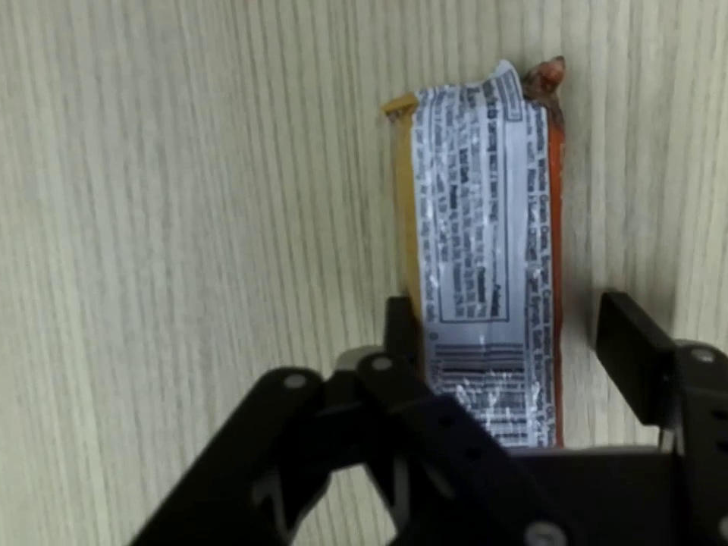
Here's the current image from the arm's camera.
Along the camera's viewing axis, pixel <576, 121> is 15 centimeters out.
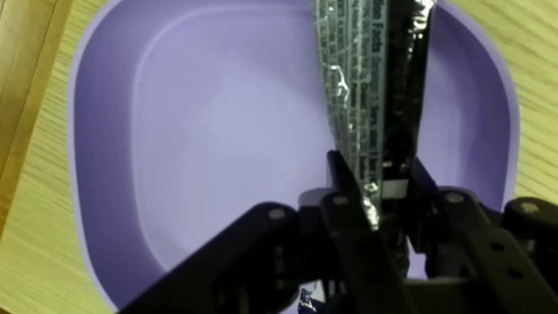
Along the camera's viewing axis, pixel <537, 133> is 19 centimeters out.
